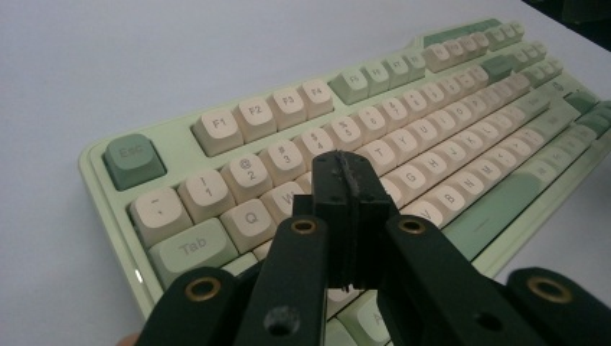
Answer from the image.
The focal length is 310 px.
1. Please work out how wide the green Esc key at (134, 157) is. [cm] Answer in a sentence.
A gripper closing on the green Esc key at (134, 157) needs an opening of about 2.0 cm.
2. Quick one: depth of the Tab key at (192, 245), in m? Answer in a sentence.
The camera is separated from the Tab key at (192, 245) by 0.111 m.
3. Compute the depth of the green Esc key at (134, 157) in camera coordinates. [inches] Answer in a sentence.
The camera is separated from the green Esc key at (134, 157) by 4.8 in.
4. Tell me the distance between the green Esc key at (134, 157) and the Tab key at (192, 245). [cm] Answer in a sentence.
In the real scene, the green Esc key at (134, 157) and the Tab key at (192, 245) are separated by 4.2 cm, point to point.
